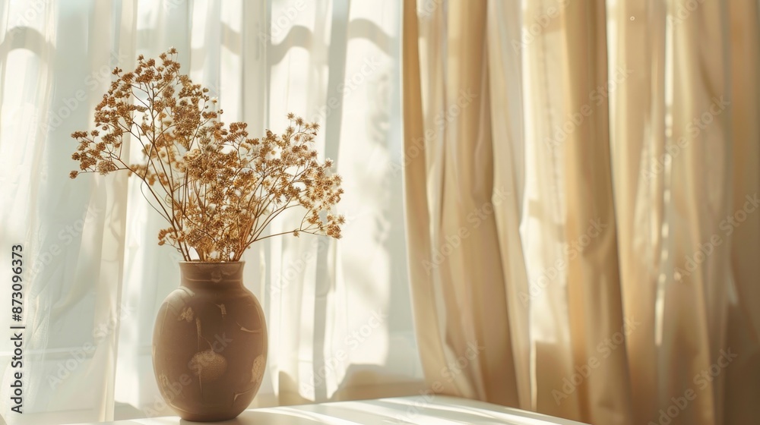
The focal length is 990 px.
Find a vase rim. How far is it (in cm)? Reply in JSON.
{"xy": [212, 262], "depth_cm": 133.1}
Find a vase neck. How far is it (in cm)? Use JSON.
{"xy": [211, 274], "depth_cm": 132.5}
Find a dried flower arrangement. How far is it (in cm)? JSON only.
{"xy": [207, 164], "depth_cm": 130.6}
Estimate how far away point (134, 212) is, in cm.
146.0
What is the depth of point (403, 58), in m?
1.587
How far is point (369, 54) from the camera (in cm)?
159.1
